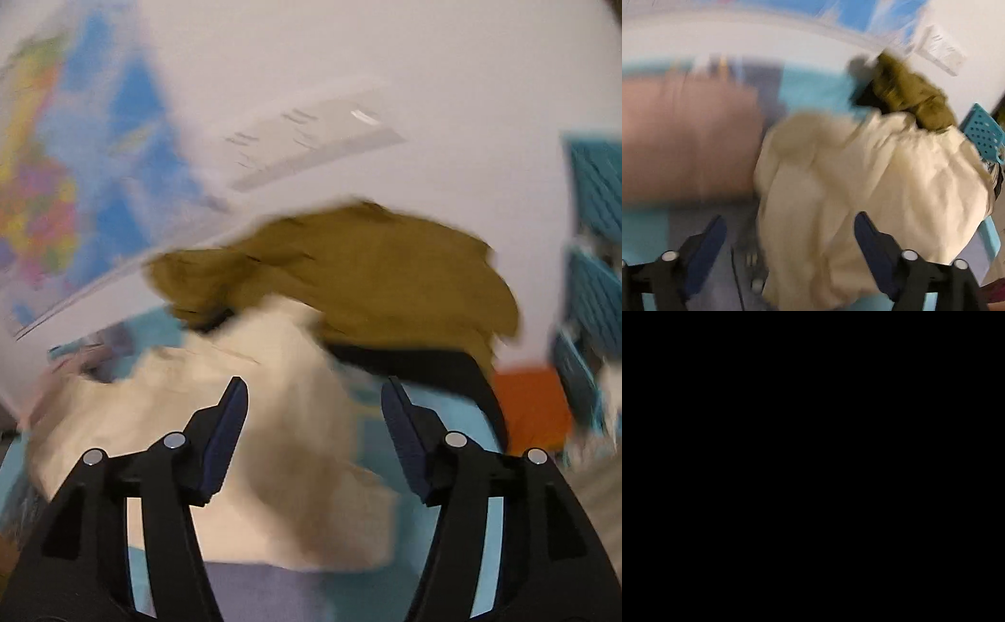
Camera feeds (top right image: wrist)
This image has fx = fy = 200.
- the olive-green garment at (911, 97)/the pinkish-tan garment at (660, 141) farther from lens: olive-green garment
- range to the spot at (932, 69) (centimeters): 49
- depth of the spot at (658, 117) (centimeters): 20
- deeper of the spot at (721, 237) and the spot at (697, 8): spot at (697, 8)
- distance from camera to the spot at (853, 76) (centimeters): 44
